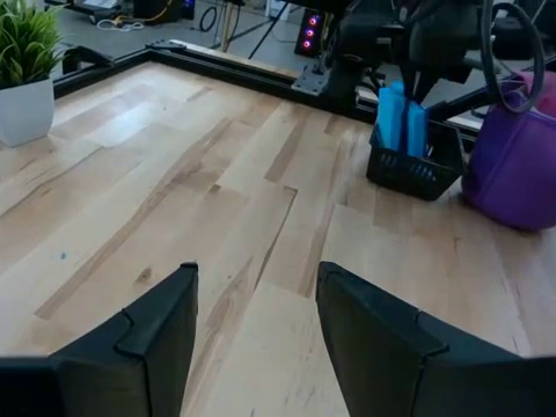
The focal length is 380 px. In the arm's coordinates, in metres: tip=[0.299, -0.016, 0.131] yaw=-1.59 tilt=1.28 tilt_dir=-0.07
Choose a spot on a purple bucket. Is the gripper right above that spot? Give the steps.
Purple bucket: at (528, 178)
Spot straight below the gripper: below the image
Error right in the image ~ 0.327 m
Error up in the image ~ 0.262 m
Image right, in the arm's axes = (cos(yaw), sin(yaw)) = (cos(-1.59), sin(-1.59)) = (-0.019, -1.000)
Image up, in the arm's axes = (-sin(yaw), cos(yaw)) = (1.000, -0.019)
Move = error right * image right + error up * image up = 0.327 * (-0.019, -1.000) + 0.262 * (1.000, -0.019) = (0.256, -0.332) m
Target = tip + move = (0.299, -0.016) + (0.256, -0.332) = (0.555, -0.348) m
Distance to move = sqrt(0.256**2 + (-0.332)**2) = 0.419 m
Lined up (within 0.02 m)? 0.419 >= 0.02, so no
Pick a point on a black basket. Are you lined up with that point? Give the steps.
Black basket: at (421, 177)
Spot straight below the gripper: below the image
Error right in the image ~ 0.241 m
Error up in the image ~ 0.304 m
Image right, in the arm's axes = (cos(yaw), sin(yaw)) = (cos(-1.59), sin(-1.59)) = (-0.019, -1.000)
Image up, in the arm's axes = (-sin(yaw), cos(yaw)) = (1.000, -0.019)
Move = error right * image right + error up * image up = 0.241 * (-0.019, -1.000) + 0.304 * (1.000, -0.019) = (0.299, -0.247) m
Target = tip + move = (0.299, -0.016) + (0.299, -0.247) = (0.598, -0.263) m
Distance to move = sqrt(0.299**2 + (-0.247)**2) = 0.388 m
Lined up (within 0.02 m)? 0.388 >= 0.02, so no
